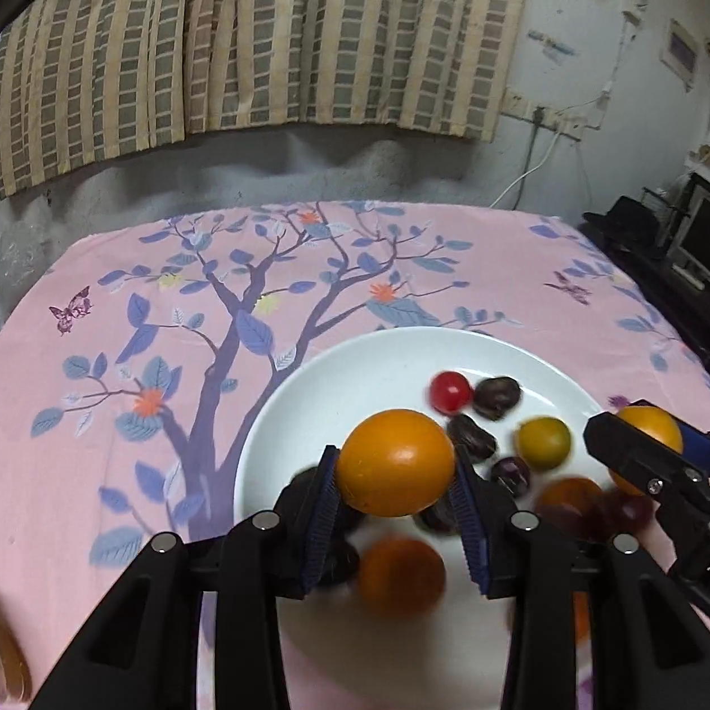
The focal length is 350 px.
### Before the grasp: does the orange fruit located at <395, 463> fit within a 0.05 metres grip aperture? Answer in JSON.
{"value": true}

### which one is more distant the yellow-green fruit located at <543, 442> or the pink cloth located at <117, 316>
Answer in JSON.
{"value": "pink cloth"}

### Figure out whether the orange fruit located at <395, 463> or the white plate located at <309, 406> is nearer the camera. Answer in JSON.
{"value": "orange fruit"}

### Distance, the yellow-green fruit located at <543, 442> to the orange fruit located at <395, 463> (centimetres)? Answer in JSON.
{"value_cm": 13.7}

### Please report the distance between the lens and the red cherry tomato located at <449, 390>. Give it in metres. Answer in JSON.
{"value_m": 0.226}

